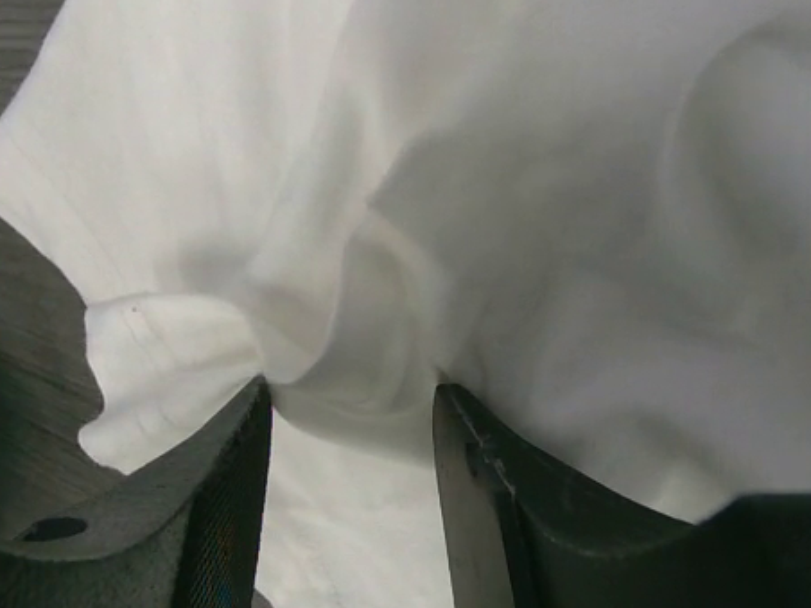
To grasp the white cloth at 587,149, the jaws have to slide right.
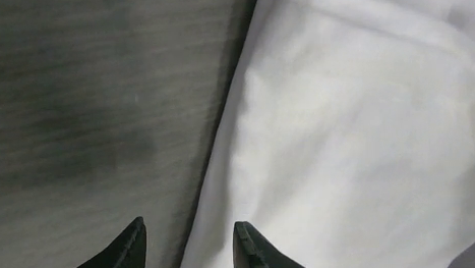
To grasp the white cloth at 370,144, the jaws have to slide right.
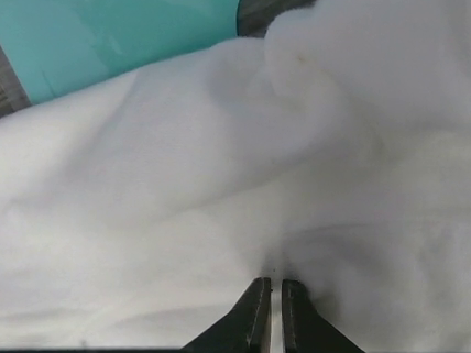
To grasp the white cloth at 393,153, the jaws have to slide right.
